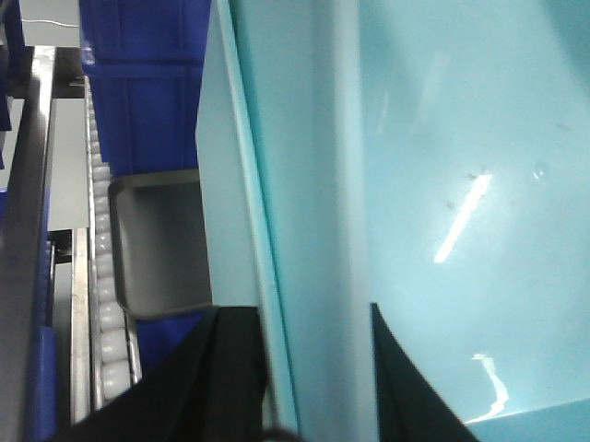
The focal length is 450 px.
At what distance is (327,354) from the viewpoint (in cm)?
9.7

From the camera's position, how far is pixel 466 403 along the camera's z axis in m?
0.219

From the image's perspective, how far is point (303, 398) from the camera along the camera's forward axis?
11.0 cm

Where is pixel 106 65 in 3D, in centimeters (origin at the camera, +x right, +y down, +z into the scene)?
(-22.1, -16.8, 57.1)

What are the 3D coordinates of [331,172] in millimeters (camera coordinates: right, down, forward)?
(9, -6, 92)

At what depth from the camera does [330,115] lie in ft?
0.301

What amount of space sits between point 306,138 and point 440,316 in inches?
5.89

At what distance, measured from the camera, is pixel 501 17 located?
0.232 meters

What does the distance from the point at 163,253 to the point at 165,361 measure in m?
0.475

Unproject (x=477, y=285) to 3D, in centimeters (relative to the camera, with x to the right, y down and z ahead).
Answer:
(9.4, 4.2, 22.3)

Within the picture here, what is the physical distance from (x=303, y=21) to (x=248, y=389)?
0.080 m

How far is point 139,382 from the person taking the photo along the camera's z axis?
0.267ft

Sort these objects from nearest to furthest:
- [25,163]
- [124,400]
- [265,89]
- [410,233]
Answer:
[124,400] → [265,89] → [410,233] → [25,163]

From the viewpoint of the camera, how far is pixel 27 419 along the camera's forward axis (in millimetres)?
355

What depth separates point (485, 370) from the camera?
222 millimetres

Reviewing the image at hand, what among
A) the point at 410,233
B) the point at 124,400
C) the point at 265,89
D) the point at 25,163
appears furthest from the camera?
the point at 25,163

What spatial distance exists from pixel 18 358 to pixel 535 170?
0.408m

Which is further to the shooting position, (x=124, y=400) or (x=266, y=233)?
(x=266, y=233)

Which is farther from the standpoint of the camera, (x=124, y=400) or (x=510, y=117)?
(x=510, y=117)

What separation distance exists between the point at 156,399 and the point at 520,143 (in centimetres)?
22.3

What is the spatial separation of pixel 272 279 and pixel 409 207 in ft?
0.373

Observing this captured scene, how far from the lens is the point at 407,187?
21.9 centimetres

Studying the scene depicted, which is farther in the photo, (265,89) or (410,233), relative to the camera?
(410,233)
